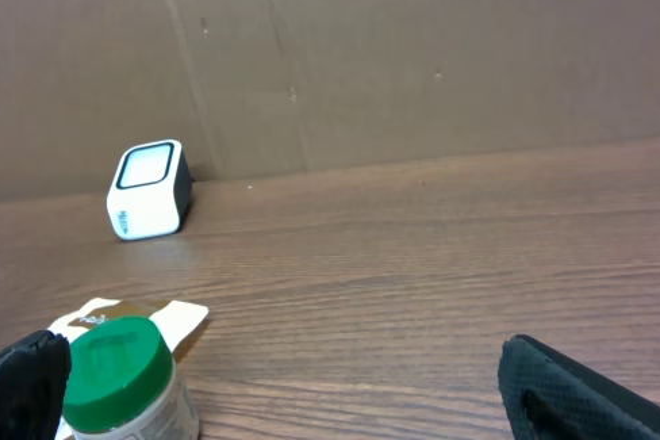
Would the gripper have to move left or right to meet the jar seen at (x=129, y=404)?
Left.
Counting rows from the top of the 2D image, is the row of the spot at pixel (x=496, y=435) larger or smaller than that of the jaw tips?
Larger.
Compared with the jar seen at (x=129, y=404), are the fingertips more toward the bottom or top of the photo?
Top.
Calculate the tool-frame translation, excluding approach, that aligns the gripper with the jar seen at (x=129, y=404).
Left: 8.9 cm / down: 13.1 cm.
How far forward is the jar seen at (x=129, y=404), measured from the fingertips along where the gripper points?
9.6 cm.
